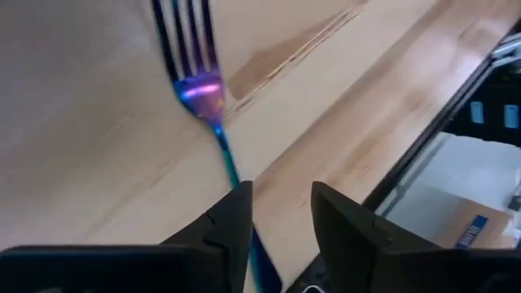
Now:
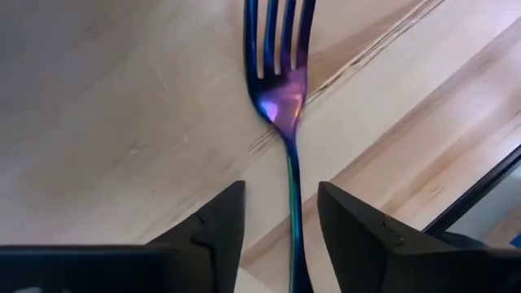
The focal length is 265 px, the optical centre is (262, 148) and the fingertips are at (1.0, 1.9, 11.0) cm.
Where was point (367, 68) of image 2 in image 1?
[302, 64]
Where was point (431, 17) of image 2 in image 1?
[342, 31]
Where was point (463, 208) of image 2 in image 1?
[393, 182]
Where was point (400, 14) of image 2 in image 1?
[319, 27]
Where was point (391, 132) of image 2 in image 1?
[323, 117]
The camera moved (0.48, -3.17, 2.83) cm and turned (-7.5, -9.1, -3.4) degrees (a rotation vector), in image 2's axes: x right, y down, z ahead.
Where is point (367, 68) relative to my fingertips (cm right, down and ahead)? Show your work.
In image 1: (302, 64)
Lens distortion: small
Corrected for the turn = (302, 64) rotated by (7.5, 9.1, 3.4) degrees = (357, 24)
Disparity in y = 24 - 68 = -44 px
Pixels from centre = 24 - 148 = -124 px
Depth = (focal length * move down - pixels from centre * move ahead) / disparity = (265 * (-3.17) - (-124) * 2.83) / (-44) = (-840.05 - (-350.92)) / (-44) = -489.13 / (-44) = 11.1 cm
Right of the camera = (x - centre x) * depth / focal length = (367 - 262) * 11.1 / 265 = 4.4 cm
Down from the camera = (y - centre y) * depth / focal length = (68 - 148) * 11.1 / 265 = -3.4 cm
Offset = (right, down, depth) - fingertips = (4.4, -3.4, 11.1) - (1.0, 1.9, 11.0) = (3.4, -5.3, 0.1) cm
Would closing now pinch that exact spot? no
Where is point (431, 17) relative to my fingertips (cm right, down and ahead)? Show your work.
In image 1: (342, 31)
Lens distortion: small
Corrected for the turn = (342, 31) rotated by (7.5, 9.1, 3.4) degrees = (408, -16)
Disparity in y = -16 - 17 = -33 px
Pixels from centre = -16 - 148 = -164 px
Depth = (focal length * move down - pixels from centre * move ahead) / disparity = (265 * (-3.17) - (-164) * 2.83) / (-33) = (-840.05 - (-464.12)) / (-33) = -375.93 / (-33) = 11.4 cm
Right of the camera = (x - centre x) * depth / focal length = (431 - 262) * 11.4 / 265 = 7.3 cm
Down from the camera = (y - centre y) * depth / focal length = (17 - 148) * 11.4 / 265 = -5.6 cm
Offset = (right, down, depth) - fingertips = (7.3, -5.6, 11.4) - (1.0, 1.9, 11.0) = (6.3, -7.5, 0.4) cm
Would closing now pinch that exact spot? no
